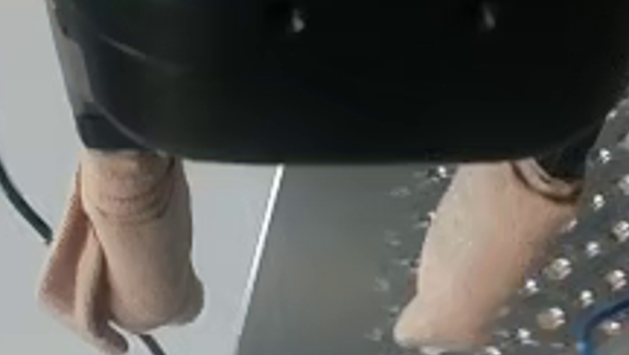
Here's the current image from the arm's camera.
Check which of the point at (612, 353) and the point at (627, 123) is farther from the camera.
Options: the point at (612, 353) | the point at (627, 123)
the point at (627, 123)
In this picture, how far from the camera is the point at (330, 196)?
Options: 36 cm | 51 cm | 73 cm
36 cm
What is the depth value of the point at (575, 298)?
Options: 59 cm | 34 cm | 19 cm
34 cm
